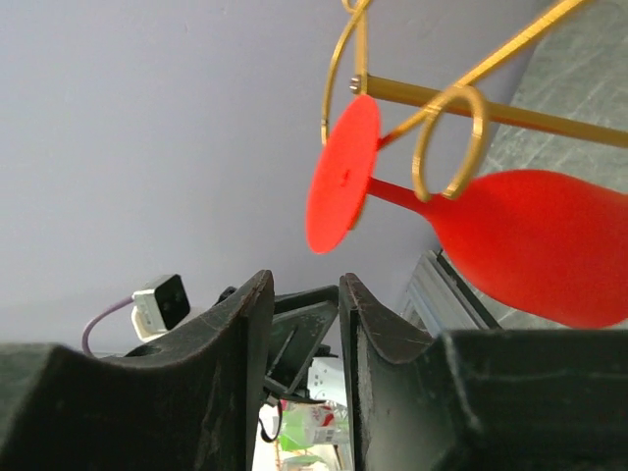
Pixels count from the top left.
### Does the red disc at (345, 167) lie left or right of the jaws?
right

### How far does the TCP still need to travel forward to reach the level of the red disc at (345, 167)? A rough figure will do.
about 5 centimeters

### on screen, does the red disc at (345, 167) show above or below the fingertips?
above

